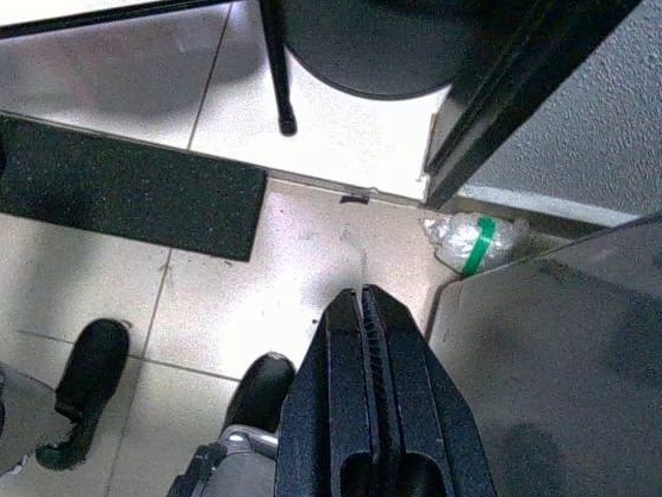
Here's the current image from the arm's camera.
The camera sees the black mat @ 108,186 at a depth of sixty-four centimetres.
Pixel 360,268 lies at roughly sixty-seven centimetres from the camera.
Pixel 645,57 appears at a camera distance of thirty-four centimetres.
The estimated depth of pixel 167,92 from the camera is sixty-six centimetres.
Of pixel 249,371 and pixel 439,467, the lower depth value goes to pixel 439,467.
Along the camera's viewing axis, pixel 575,123 is forty-three centimetres out.
The distance from the camera to pixel 44,480 comes out to sixty centimetres.
